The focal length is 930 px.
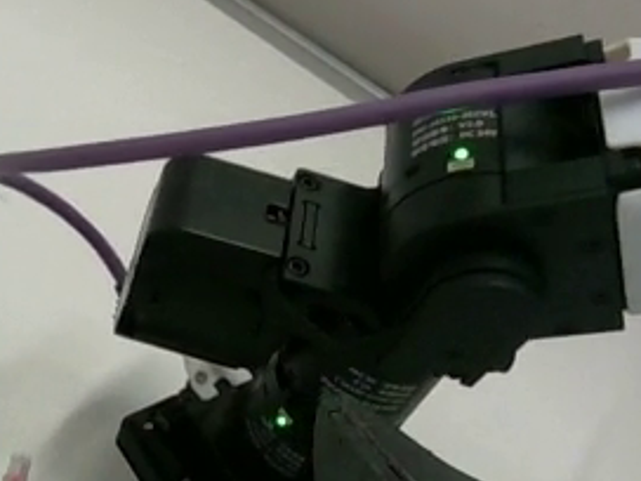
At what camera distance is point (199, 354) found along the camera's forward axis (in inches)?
12.73

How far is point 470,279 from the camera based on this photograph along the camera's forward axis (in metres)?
0.27

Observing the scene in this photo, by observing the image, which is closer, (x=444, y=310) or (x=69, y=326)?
(x=444, y=310)

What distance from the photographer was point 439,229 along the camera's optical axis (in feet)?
0.88

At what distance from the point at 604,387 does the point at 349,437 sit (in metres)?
0.56

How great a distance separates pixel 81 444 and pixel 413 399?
0.22 m

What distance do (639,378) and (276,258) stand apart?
446mm

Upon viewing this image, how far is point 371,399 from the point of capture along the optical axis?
1.086 feet

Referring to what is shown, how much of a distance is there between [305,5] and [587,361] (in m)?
0.39

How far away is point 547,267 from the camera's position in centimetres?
27.2

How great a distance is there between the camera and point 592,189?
0.25m

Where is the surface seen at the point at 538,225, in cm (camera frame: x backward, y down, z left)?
(-26.2, -0.4, -5.7)

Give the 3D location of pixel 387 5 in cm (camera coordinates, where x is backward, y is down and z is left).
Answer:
(-79.5, -19.3, -5.2)

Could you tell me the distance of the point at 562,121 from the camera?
0.28m

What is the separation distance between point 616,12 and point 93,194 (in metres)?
0.41

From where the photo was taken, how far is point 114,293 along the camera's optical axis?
1.772 ft

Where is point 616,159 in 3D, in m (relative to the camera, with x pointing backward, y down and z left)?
(-0.257, -0.021, -0.075)

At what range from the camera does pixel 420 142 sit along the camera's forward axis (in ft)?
0.94

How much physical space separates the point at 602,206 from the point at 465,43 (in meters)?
0.55
